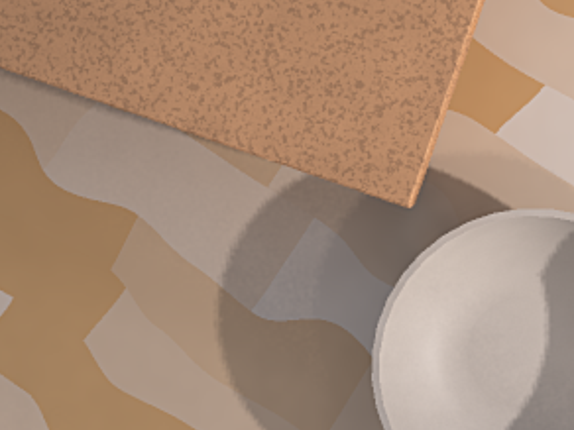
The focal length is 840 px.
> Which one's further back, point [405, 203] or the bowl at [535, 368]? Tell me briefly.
The farther one is the bowl at [535, 368].
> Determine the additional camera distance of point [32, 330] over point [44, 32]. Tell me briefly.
That's about 83 millimeters.
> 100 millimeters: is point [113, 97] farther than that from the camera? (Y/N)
Y.
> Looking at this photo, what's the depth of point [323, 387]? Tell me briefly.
Depth: 380 millimeters.
